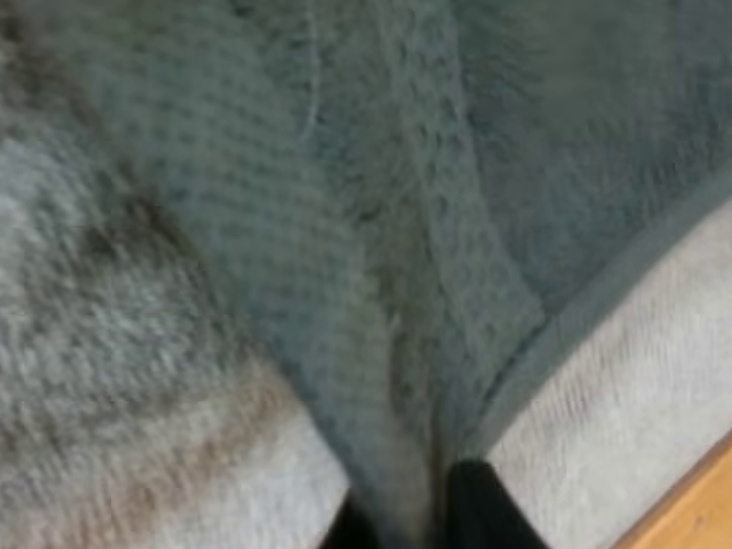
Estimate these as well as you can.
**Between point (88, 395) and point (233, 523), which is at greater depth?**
point (233, 523)

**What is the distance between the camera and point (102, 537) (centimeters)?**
13.8 centimeters

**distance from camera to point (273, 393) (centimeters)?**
12.8 centimeters

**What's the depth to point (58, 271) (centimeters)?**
12.4 centimeters

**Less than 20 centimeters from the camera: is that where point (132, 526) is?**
yes

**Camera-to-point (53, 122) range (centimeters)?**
11.5 centimeters

